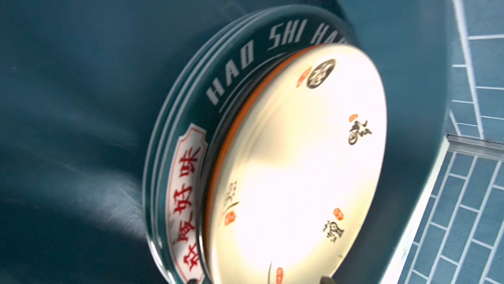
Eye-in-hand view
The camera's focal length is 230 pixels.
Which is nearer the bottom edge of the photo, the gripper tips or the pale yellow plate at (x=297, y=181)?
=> The gripper tips.
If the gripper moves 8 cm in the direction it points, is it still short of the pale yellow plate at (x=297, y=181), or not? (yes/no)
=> No.
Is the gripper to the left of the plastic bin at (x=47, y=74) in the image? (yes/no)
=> No.
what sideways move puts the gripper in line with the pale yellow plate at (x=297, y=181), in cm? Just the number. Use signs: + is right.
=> +2.2
